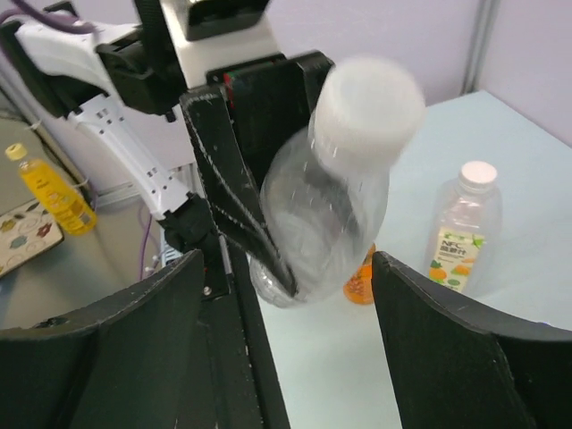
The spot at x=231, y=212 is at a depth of 20.8 cm.
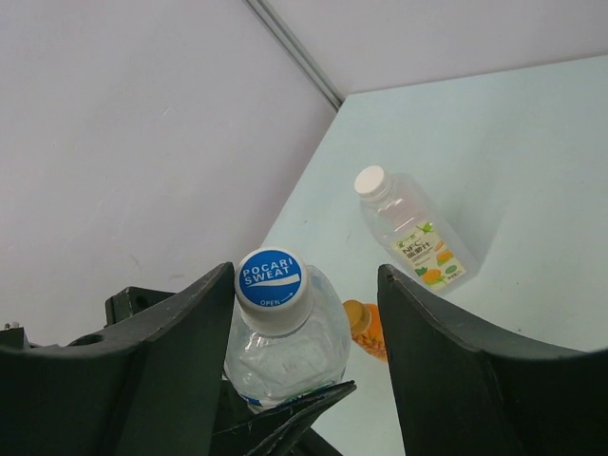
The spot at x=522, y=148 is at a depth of 57.0 cm.
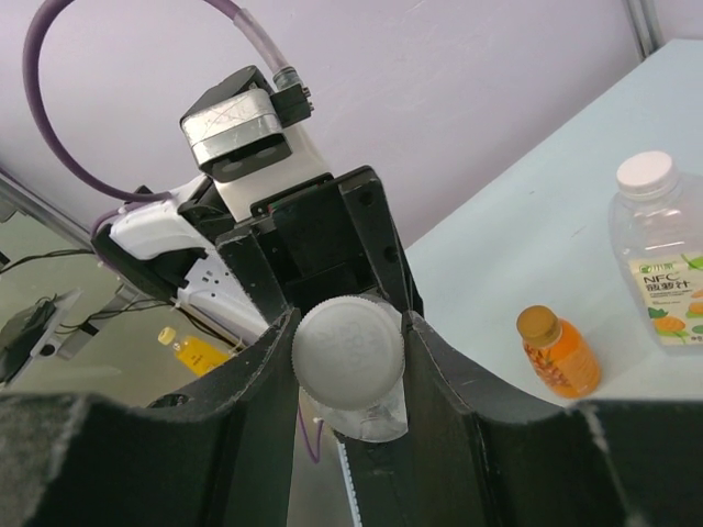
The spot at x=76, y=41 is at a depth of 62.8 cm.
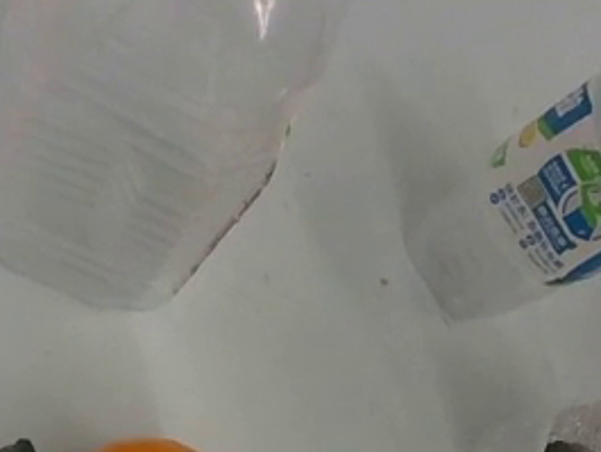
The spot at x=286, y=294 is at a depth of 40.0 cm.
